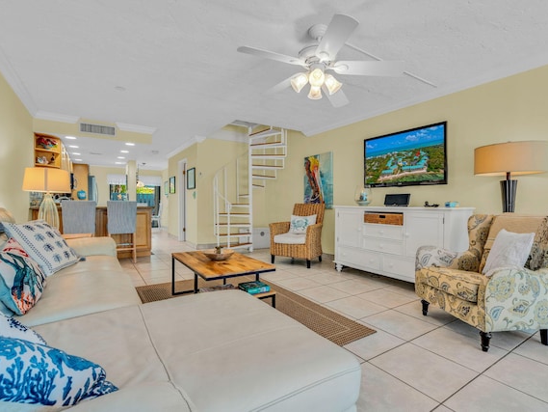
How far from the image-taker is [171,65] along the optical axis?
9.57 ft

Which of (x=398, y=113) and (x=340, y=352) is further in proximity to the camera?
(x=398, y=113)

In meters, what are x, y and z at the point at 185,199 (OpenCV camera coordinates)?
(-2.20, -0.17, 7.21)

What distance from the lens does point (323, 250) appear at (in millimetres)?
5148

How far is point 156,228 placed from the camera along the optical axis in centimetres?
1106

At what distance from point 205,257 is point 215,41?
1965 millimetres

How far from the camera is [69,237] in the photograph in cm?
396

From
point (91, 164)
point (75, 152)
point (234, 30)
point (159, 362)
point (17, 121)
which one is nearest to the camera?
point (159, 362)

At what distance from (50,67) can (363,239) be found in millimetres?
4069

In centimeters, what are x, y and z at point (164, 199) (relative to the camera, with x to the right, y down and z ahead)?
(-413, -25, 1091)

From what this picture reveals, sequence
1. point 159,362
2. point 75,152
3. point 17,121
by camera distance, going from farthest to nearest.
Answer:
point 75,152, point 17,121, point 159,362

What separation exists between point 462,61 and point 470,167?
1121 millimetres

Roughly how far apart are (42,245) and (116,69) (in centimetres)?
191

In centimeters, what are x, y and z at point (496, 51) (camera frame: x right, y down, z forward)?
(201, -139, 260)

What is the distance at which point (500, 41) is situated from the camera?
2.44 meters

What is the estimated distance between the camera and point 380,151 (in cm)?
409

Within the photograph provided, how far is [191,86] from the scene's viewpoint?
345 cm

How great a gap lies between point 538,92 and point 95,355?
3.91 metres

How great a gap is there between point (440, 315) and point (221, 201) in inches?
177

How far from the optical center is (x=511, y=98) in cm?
290

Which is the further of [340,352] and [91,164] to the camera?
[91,164]

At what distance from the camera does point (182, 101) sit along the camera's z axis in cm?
397

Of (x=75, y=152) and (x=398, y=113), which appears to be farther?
(x=75, y=152)
